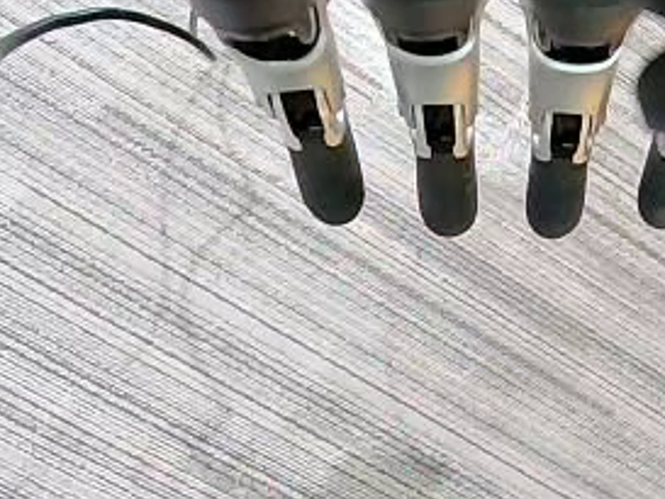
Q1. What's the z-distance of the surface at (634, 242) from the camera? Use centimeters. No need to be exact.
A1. 70 centimeters.

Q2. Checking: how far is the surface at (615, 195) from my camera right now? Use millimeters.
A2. 714 millimeters.

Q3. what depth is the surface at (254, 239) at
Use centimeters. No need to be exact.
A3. 65 centimeters.

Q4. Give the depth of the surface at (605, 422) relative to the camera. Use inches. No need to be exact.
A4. 24 inches.

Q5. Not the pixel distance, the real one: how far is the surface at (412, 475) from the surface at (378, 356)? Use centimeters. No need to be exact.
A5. 10 centimeters.

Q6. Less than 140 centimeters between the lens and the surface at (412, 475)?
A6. Yes.

